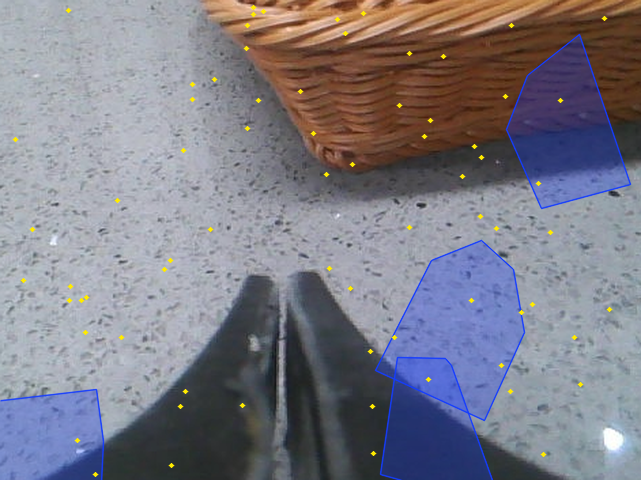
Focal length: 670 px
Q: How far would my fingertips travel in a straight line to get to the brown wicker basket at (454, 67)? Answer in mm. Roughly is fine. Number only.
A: 103
